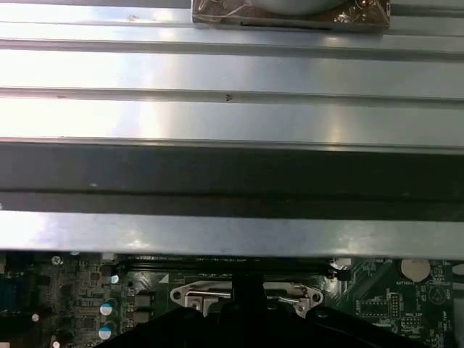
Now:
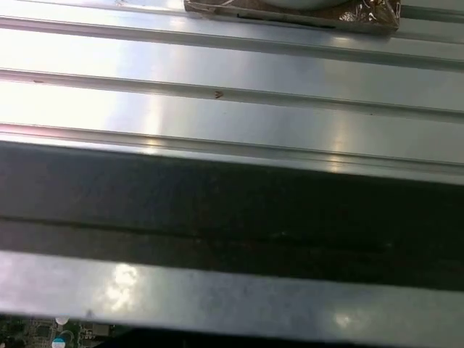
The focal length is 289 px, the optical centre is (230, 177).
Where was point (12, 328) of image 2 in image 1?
[60, 322]
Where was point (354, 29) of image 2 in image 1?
[350, 29]
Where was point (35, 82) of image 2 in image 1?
[58, 97]
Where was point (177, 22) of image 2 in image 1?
[186, 33]
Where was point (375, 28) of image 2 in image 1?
[368, 27]
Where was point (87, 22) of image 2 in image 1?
[102, 39]
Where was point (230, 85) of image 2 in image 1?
[239, 89]
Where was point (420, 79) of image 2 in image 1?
[413, 71]
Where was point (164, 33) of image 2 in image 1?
[174, 44]
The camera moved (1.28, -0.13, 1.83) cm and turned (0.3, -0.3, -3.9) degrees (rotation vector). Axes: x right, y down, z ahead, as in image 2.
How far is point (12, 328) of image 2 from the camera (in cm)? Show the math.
Same point in image 1: (60, 322)
Lens distortion: small
Without the rotation = (60, 322) rotated by (-0.3, 0.3, 3.9) degrees = (52, 312)
Disparity in x = 52 − 12 = 40 px
Pixels from centre = 52 − 230 = -178 px
Depth = (focal length × move right − pixels from centre × move ahead) ÷ disparity = (289 × 1.28 − (-178) × 1.83) ÷ 40 = (369.92 − (-325.74)) ÷ 40 = 695.66 ÷ 40 = 17.4 cm
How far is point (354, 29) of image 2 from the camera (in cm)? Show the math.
Same point in image 1: (350, 29)
Lens distortion: small
Without the rotation = (350, 29) rotated by (-0.3, 0.3, 3.9) degrees = (361, 39)
Disparity in y = 39 − 29 = 10 px
Pixels from centre = 39 − 177 = -138 px
Depth = (focal length × move down − pixels from centre × move ahead) ÷ disparity = (289 × (-0.13) − (-138) × 1.83) ÷ 10 = (-37.57 − (-252.54)) ÷ 10 = 214.97 ÷ 10 = 21.5 cm
